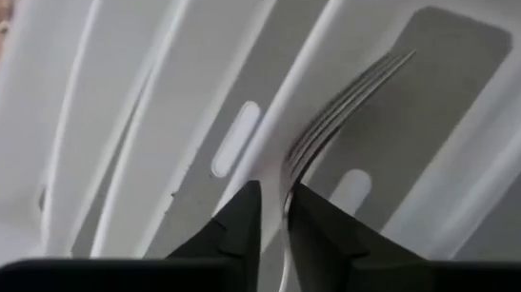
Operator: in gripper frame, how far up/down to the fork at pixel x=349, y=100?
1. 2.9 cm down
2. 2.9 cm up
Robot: 2. 2.9 cm up
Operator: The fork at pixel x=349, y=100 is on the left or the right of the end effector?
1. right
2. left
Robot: 1. right
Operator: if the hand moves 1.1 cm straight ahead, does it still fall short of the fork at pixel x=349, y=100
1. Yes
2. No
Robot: 1. Yes
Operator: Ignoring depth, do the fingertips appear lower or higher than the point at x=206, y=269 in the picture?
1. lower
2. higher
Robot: 2. higher
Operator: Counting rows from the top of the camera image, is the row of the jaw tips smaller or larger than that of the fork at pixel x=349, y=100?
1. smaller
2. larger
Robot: 2. larger
